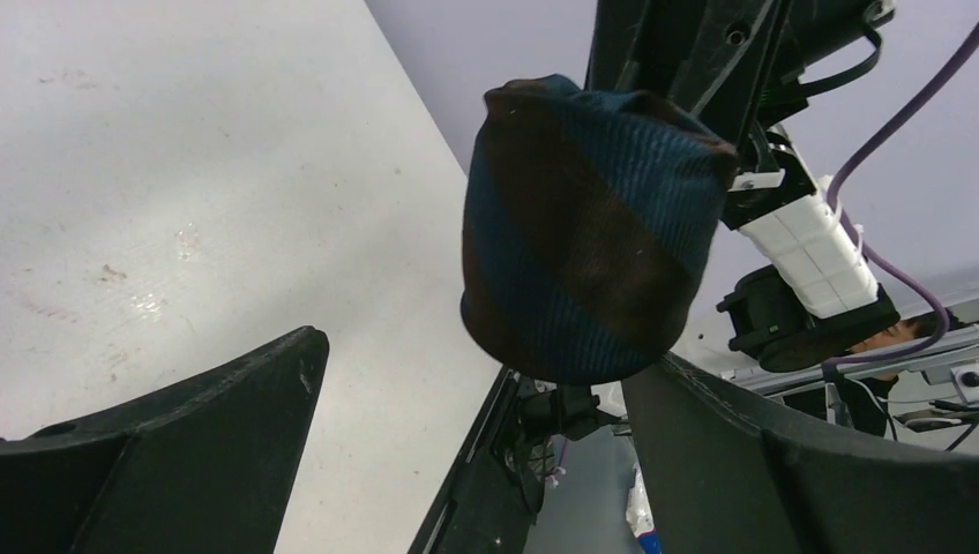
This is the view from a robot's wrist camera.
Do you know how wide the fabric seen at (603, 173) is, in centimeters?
Approx. 5.4 centimetres
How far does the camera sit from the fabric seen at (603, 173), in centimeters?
Approx. 9.3 centimetres
